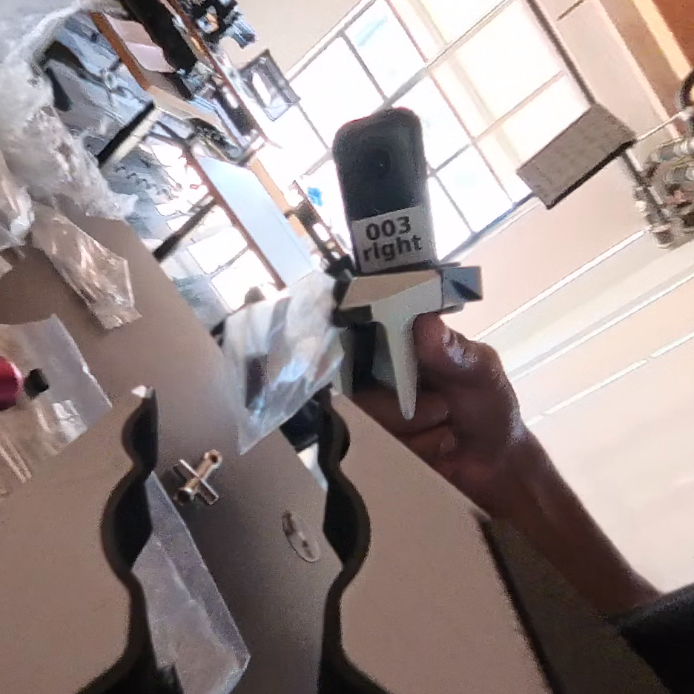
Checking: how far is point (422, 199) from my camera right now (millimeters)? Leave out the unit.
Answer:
342
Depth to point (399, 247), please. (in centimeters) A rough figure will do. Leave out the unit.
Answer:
35
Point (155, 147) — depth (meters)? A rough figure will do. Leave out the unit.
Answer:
4.39
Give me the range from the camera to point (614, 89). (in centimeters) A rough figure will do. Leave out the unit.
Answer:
588
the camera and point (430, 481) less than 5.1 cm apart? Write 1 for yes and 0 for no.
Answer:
0
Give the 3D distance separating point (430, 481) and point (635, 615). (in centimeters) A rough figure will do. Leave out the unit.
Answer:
24
